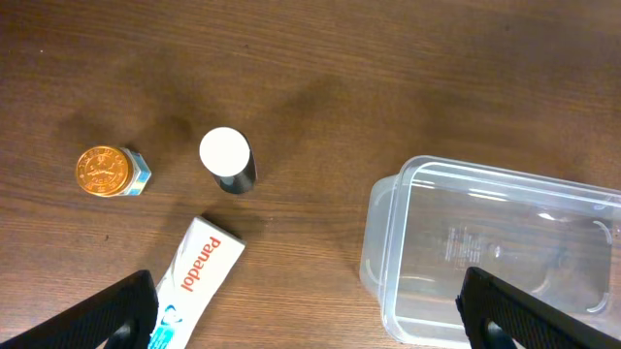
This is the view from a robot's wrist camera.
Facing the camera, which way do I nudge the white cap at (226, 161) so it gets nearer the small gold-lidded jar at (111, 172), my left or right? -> right
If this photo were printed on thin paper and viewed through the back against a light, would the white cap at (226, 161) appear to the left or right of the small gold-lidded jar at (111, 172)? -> left
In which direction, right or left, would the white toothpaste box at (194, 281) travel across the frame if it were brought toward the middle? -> right
